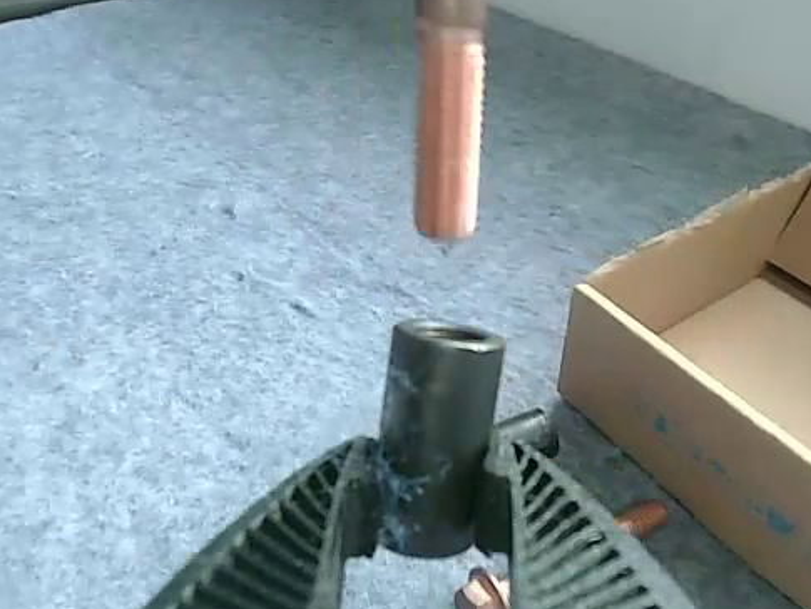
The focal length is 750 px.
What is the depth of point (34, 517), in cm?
23.6
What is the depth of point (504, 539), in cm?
10.9
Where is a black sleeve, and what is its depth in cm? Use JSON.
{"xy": [433, 434], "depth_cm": 10.9}
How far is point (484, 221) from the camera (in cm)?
37.6
